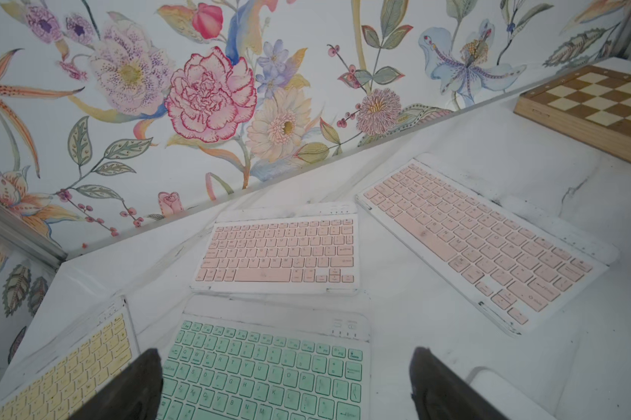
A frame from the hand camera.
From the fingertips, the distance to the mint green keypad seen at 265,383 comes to 20.5 cm.
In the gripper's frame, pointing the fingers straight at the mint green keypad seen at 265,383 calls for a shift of 2.3 cm left and 17.6 cm down.
